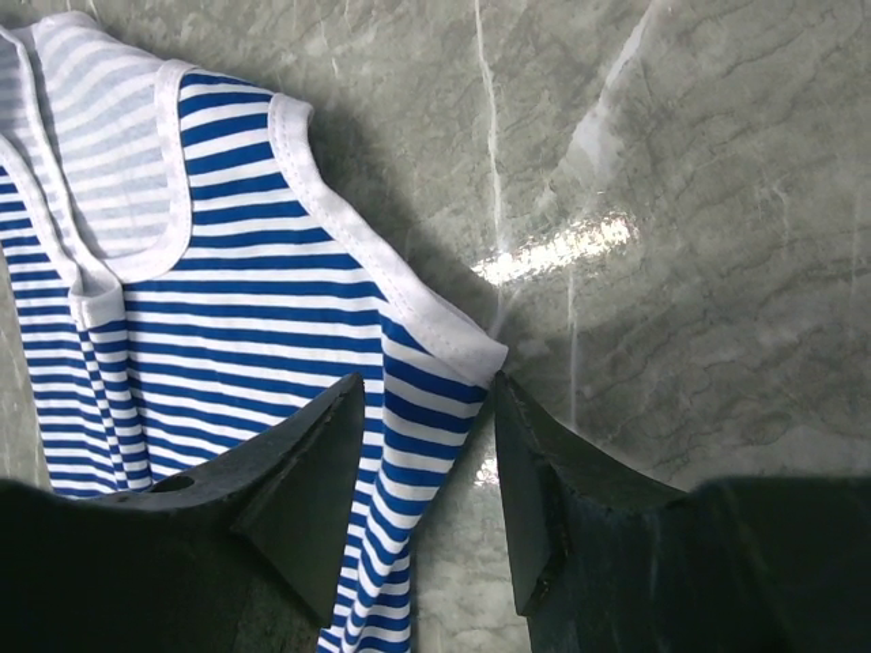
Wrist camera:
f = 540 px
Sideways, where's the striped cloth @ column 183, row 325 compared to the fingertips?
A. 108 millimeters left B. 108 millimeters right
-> A.
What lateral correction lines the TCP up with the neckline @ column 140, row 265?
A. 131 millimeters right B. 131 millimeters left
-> B.
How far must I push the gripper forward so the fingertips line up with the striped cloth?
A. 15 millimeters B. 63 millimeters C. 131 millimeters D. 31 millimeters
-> B.
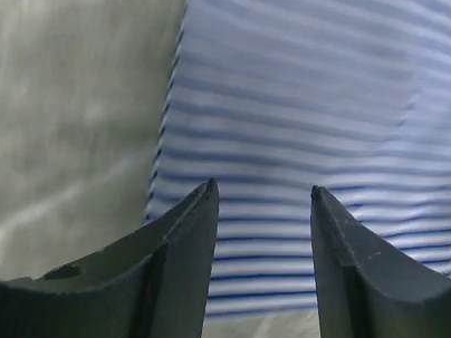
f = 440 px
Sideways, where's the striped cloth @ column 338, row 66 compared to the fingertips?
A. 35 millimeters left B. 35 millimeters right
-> B.
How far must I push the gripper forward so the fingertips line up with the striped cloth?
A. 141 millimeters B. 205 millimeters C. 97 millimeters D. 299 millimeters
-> C.
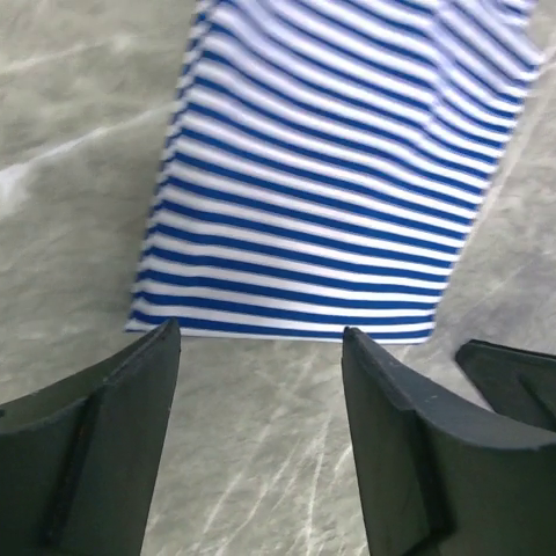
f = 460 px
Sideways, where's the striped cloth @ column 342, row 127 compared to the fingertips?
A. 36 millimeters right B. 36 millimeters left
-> A.
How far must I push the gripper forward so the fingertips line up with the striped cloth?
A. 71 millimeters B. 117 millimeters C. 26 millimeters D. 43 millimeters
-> B.
